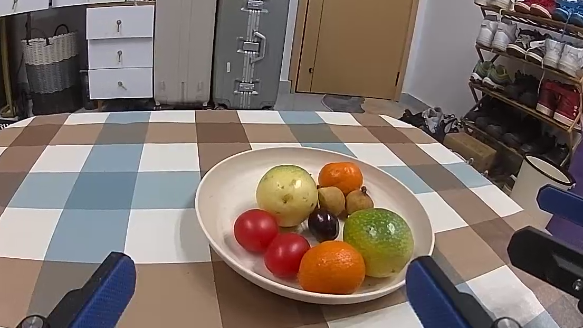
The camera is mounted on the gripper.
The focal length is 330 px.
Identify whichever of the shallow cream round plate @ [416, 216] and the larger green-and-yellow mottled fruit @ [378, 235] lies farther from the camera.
the shallow cream round plate

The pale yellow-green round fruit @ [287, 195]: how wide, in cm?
~4.6 cm

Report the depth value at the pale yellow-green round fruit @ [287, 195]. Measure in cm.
~23.6 cm

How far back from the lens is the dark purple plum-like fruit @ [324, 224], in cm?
~24.2 cm

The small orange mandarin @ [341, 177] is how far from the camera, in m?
~0.289 m

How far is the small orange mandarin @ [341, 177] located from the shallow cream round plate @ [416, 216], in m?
~0.079 m

